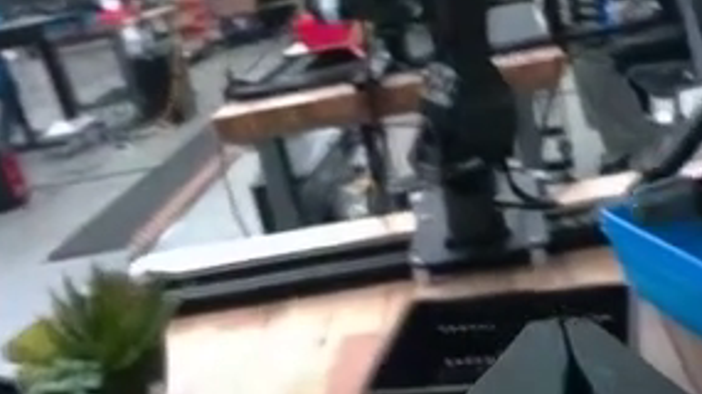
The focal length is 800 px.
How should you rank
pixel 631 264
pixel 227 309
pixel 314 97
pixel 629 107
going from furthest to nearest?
pixel 314 97
pixel 227 309
pixel 629 107
pixel 631 264

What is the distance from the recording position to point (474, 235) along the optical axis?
0.726m

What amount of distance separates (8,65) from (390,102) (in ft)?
13.330

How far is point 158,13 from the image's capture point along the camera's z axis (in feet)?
16.726

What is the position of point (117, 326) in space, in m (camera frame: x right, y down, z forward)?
(-0.156, 0.089, 0.579)

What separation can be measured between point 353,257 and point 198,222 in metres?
2.994

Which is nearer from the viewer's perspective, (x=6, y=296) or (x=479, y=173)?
(x=479, y=173)

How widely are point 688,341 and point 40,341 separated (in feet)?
1.477

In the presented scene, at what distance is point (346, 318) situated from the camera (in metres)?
0.696

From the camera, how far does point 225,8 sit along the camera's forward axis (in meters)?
5.057

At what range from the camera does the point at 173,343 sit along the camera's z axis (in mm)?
732

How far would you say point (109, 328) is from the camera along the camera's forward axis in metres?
0.577

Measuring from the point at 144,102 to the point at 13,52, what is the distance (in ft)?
2.491

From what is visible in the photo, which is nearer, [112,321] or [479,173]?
[112,321]

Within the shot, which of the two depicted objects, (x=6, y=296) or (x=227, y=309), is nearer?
(x=227, y=309)

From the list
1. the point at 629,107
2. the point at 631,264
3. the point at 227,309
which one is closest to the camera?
the point at 631,264

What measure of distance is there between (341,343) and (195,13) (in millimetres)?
4673

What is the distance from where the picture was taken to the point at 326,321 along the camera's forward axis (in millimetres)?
700

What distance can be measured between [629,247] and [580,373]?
1.673 feet

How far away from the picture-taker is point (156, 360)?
1.983 feet

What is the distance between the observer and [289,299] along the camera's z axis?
0.765 m

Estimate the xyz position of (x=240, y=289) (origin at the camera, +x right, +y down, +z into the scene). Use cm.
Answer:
(-10.0, 8.7, 77.9)

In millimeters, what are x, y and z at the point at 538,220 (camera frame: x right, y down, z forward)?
(173, 22, 722)
